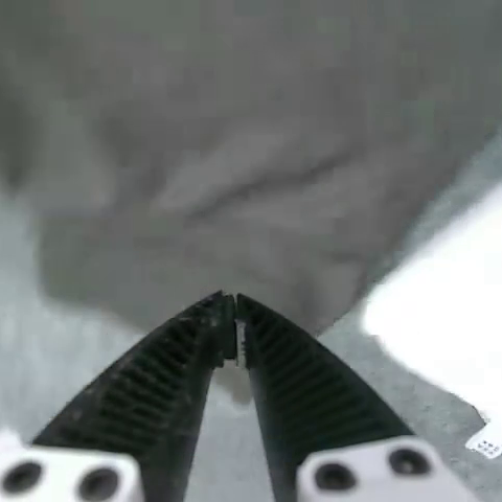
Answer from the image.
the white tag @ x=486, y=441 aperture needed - 0.5 in
